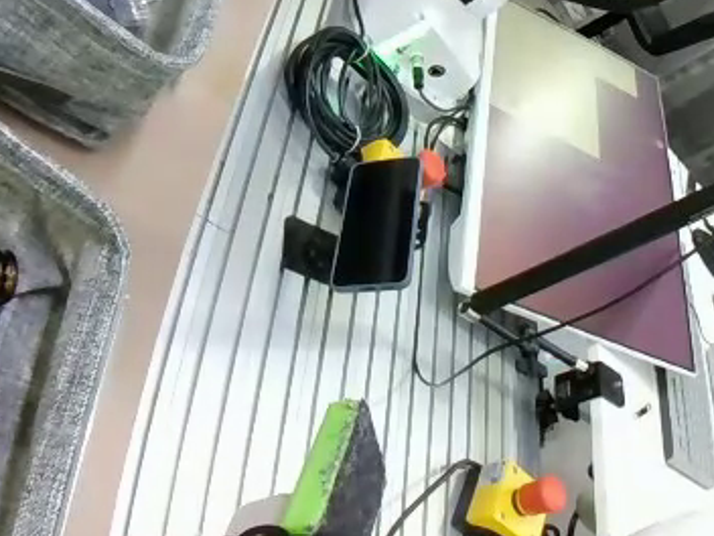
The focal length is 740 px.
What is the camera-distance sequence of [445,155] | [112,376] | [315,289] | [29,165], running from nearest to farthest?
1. [29,165]
2. [112,376]
3. [315,289]
4. [445,155]

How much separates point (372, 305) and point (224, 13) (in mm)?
343

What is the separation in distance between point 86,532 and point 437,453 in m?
0.460

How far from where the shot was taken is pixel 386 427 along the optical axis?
2.309ft

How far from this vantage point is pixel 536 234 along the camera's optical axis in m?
0.887

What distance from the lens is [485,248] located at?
85.0cm

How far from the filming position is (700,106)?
3.106 meters

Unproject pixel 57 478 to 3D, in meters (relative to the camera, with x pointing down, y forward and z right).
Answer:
(0.084, 0.268, -0.119)

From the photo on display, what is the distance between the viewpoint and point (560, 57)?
1098mm

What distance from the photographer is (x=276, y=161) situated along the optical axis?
738 millimetres

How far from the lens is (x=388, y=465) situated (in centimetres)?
68.7

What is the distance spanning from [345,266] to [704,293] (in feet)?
2.680

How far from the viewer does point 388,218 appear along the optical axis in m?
0.668

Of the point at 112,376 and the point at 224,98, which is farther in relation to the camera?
the point at 224,98

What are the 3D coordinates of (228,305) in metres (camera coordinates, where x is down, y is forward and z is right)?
(0.033, 0.628, -0.111)

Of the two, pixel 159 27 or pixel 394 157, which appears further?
pixel 394 157

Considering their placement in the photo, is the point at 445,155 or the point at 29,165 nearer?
the point at 29,165

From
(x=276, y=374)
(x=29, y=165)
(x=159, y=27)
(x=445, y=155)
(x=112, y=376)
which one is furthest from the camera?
(x=445, y=155)

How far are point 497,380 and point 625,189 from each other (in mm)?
358

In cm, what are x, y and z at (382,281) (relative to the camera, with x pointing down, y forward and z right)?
(1.1, 63.2, 2.1)

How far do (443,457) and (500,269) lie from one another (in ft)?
0.762

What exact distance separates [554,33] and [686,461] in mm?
699

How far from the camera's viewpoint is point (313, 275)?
2.337 ft
